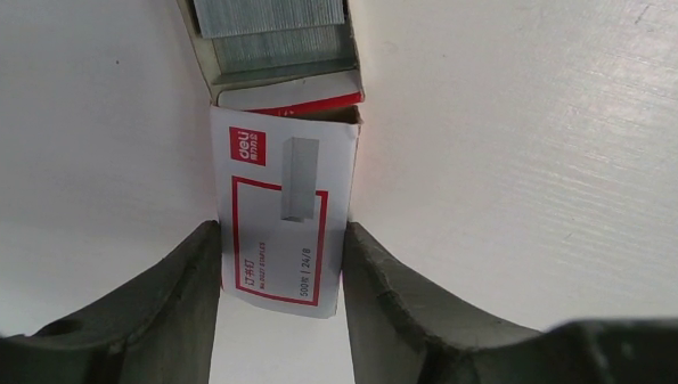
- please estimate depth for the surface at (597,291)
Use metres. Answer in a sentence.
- The surface at (597,291) sits about 0.157 meters away.
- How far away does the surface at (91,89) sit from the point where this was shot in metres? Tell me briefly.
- Around 0.134 meters.
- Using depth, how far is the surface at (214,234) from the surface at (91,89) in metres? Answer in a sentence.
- That's roughly 0.056 meters.
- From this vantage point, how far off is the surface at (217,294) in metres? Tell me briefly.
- Estimated at 0.130 meters.
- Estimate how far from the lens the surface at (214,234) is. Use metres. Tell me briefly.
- Estimated at 0.129 meters.
